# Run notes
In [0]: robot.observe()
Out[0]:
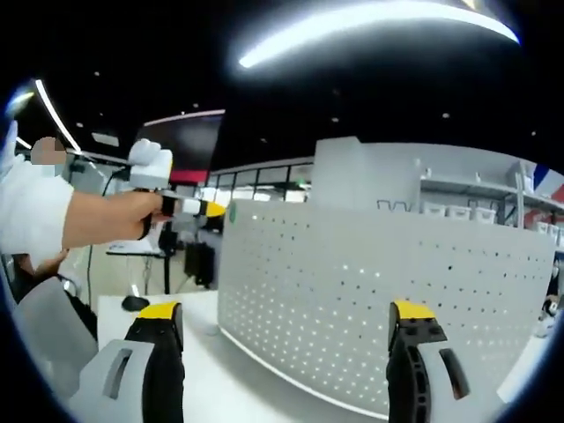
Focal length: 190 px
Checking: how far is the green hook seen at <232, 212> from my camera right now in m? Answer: ~0.44 metres
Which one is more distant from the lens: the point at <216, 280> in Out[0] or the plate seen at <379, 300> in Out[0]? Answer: The point at <216, 280> in Out[0]
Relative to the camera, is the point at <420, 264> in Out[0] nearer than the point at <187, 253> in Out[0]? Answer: Yes
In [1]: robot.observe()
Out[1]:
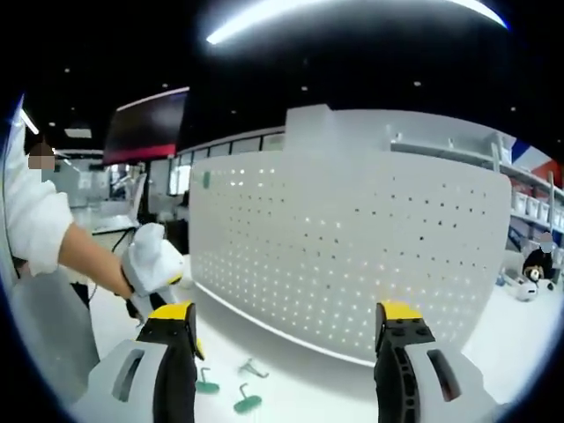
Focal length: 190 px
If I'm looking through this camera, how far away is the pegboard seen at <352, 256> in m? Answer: ~0.26 metres
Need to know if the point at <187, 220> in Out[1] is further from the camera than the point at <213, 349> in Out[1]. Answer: Yes
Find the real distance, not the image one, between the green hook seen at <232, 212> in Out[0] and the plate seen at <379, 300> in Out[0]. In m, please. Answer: ~0.36 metres
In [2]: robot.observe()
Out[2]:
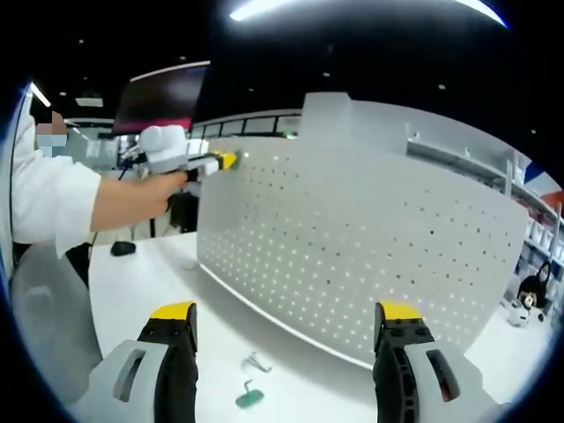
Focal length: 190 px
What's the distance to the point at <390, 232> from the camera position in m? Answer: ~0.23 metres
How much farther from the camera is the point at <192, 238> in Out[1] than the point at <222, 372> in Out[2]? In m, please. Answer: 0.28 metres
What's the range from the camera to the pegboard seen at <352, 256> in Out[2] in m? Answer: ~0.27 metres
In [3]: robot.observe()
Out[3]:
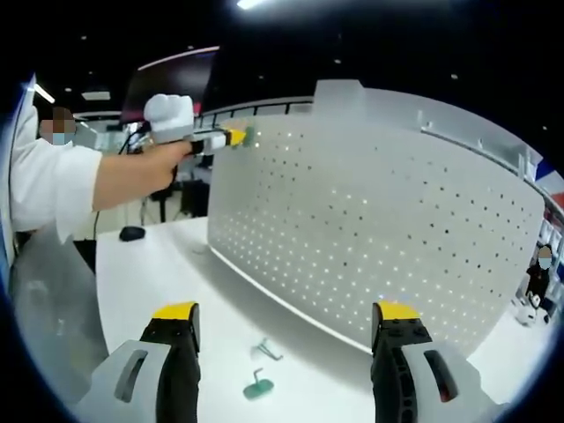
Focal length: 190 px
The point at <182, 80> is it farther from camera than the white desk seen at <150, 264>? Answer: Yes
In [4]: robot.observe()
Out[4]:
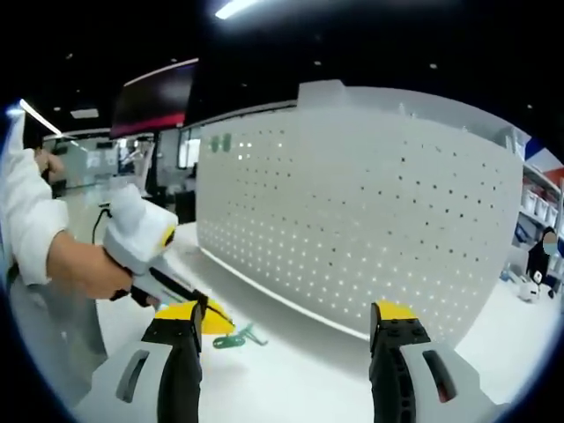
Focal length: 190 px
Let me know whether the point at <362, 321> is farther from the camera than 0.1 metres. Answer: Yes
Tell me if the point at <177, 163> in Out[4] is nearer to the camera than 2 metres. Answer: No
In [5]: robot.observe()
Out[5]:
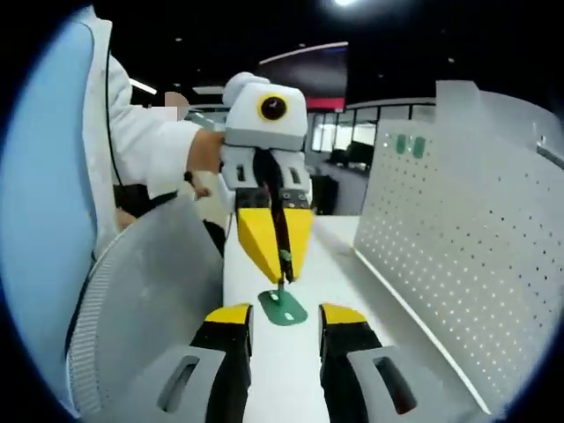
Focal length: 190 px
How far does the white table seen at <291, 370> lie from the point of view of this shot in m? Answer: ~0.20 metres
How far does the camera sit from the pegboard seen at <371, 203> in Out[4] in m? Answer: ~0.24 metres
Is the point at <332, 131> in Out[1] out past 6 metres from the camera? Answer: No
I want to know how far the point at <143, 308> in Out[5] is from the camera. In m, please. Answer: ~0.16 metres
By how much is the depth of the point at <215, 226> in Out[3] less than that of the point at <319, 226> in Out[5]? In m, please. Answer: 0.15 metres
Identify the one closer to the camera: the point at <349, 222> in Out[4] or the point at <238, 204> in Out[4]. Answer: The point at <349, 222> in Out[4]
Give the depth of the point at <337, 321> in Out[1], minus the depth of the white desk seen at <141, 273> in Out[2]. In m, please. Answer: -0.10 metres
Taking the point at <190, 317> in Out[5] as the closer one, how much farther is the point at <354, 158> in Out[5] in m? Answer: ~2.44 metres
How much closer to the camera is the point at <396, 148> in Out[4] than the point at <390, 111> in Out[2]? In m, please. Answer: 1.93 metres
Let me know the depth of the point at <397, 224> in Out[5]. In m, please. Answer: ~0.36 metres
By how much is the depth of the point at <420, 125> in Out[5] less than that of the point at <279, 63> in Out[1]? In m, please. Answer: 1.55 metres
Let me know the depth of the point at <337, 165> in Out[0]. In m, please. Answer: ~2.83 metres
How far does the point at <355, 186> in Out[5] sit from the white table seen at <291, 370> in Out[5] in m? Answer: ~2.41 metres
